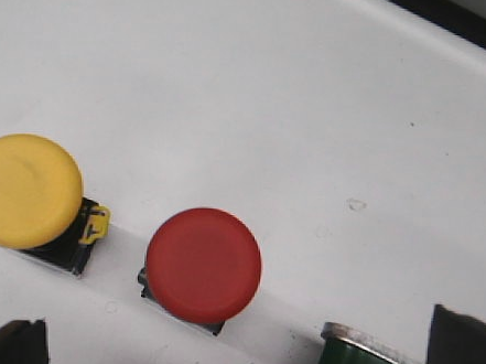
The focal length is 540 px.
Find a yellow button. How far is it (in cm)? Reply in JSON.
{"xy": [20, 186], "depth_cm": 17.4}
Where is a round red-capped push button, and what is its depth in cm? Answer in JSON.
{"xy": [204, 258], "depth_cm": 17.6}
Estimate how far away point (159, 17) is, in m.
0.281
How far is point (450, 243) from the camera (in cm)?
27.1
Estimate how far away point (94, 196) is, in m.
0.251
